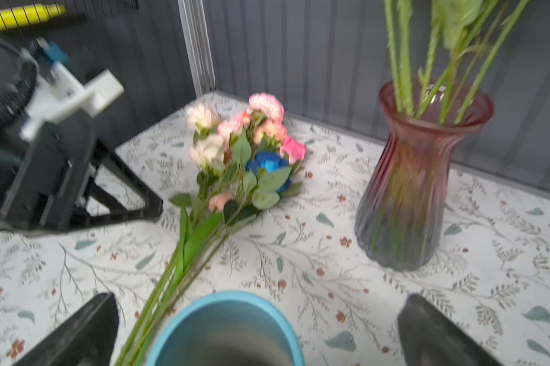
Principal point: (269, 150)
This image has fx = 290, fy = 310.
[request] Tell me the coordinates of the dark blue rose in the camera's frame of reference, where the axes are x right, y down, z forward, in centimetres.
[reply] 1.8, 2.5, 47.5
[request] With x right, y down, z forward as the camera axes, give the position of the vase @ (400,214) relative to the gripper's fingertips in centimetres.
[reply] 15.6, 2.2, 23.3
